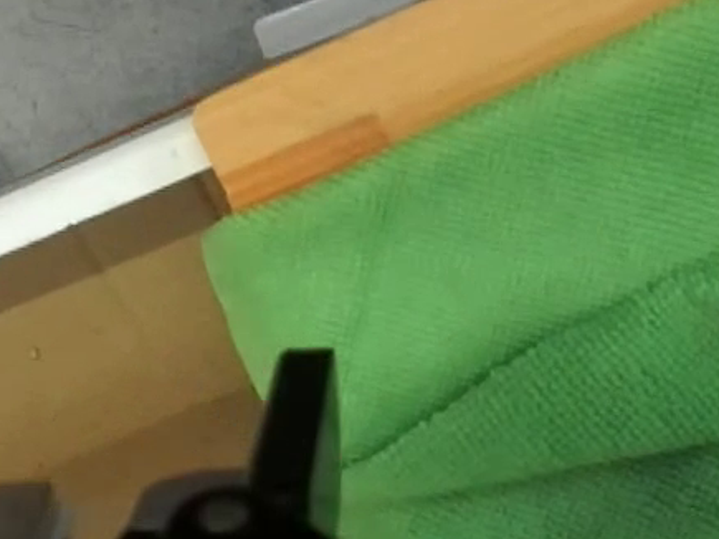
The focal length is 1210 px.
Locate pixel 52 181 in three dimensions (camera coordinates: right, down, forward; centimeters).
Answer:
(-7.3, -2.1, 30.0)

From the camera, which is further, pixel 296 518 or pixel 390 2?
pixel 390 2

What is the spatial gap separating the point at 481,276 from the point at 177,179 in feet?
0.274

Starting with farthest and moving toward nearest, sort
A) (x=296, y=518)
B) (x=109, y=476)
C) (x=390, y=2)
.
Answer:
(x=109, y=476)
(x=390, y=2)
(x=296, y=518)

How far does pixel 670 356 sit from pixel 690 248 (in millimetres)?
22

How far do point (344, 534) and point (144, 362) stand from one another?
0.126m

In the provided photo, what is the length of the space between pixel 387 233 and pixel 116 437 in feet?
0.545

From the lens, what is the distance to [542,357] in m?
0.246

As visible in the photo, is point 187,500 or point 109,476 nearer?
point 187,500

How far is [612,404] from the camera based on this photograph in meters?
0.240

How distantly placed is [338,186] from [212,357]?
13.2 cm

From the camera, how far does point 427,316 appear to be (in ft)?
0.846

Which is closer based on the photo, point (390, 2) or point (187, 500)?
point (187, 500)

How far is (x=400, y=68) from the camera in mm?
254

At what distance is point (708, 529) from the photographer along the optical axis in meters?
0.237

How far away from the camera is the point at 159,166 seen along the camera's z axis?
0.959 feet

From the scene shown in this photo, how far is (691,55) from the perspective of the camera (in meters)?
0.230

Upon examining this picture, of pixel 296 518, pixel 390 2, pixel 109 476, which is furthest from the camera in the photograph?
pixel 109 476

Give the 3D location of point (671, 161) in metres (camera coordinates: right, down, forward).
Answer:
(0.062, -0.021, 0.234)

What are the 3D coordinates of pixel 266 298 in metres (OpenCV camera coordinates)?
(-0.020, 0.006, 0.267)

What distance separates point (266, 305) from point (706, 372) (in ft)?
0.313

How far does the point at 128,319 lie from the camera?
0.371m

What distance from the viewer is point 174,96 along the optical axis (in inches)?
34.32
